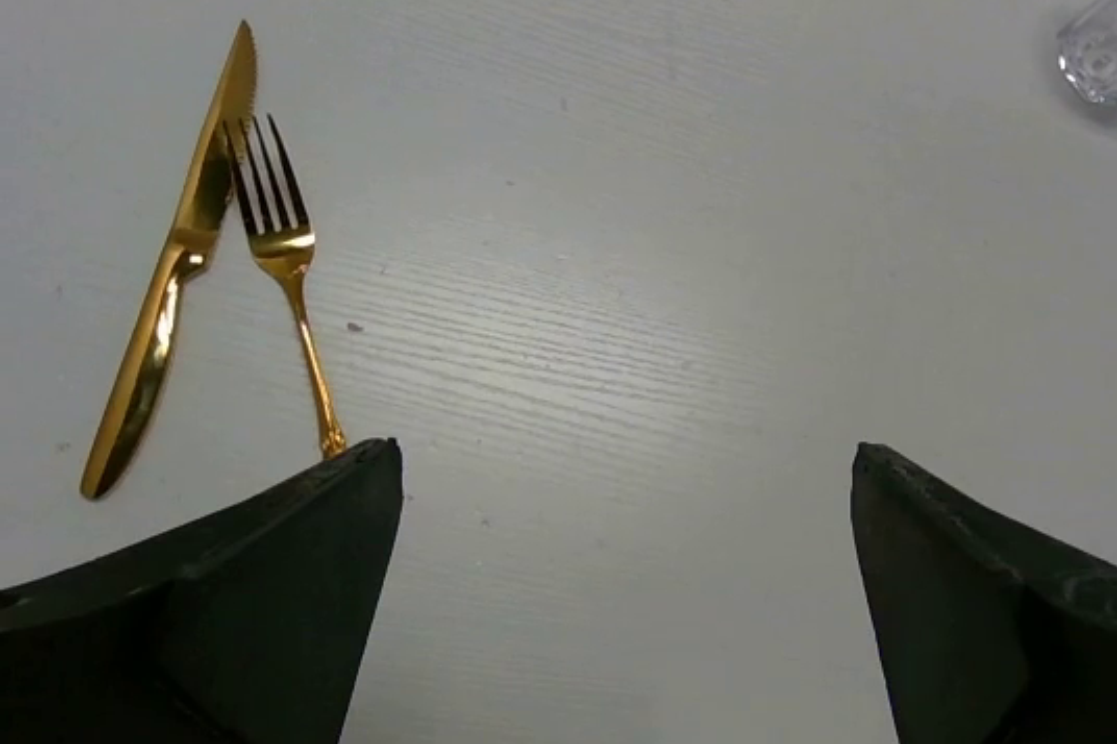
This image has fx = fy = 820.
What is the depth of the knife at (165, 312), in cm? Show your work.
Physical size ≈ 20.3 cm
Opposite edges: (102, 494), (256, 51)
Size in the image = √((256 - 102)² + (494 - 51)²) = 469 px
Depth = focal length × physical size / size in the image = 820 × 20.3 / 469 = 35.5 cm
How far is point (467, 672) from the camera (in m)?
0.352
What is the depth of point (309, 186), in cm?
36.7
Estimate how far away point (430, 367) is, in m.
0.369
